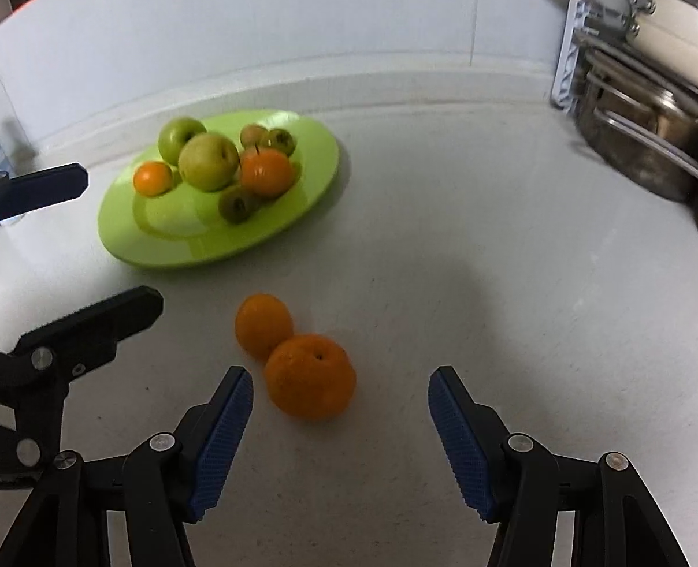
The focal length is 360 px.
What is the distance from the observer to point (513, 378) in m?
0.178

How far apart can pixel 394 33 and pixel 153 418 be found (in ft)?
1.384

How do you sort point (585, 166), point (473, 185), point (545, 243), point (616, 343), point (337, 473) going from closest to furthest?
1. point (337, 473)
2. point (616, 343)
3. point (545, 243)
4. point (473, 185)
5. point (585, 166)

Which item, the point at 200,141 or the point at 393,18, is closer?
the point at 200,141

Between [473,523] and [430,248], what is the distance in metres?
0.174

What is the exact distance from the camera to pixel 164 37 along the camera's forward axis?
0.277m

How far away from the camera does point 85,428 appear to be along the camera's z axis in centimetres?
16.2

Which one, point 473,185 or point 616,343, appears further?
point 473,185

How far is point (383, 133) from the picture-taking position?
13.34 inches

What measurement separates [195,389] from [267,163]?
0.165 m

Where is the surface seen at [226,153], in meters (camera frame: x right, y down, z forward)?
(-0.099, -0.105, 0.263)

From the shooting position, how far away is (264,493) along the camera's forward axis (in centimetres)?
14.7

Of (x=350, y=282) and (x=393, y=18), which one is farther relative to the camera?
(x=393, y=18)

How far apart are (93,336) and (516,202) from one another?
0.294m

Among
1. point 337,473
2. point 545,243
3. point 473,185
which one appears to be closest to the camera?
point 337,473

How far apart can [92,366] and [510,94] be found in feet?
1.624

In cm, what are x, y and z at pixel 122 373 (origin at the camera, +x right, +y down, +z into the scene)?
(-14.2, 5.8, 18.7)

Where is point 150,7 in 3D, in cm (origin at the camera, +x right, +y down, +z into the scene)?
(-20.7, -29.0, 24.3)

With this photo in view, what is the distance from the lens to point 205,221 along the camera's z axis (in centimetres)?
26.0

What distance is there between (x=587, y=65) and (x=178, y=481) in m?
0.498

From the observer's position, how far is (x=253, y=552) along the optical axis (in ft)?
0.419

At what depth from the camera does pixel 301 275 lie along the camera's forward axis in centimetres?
22.9

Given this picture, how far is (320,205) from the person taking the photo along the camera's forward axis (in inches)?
10.67
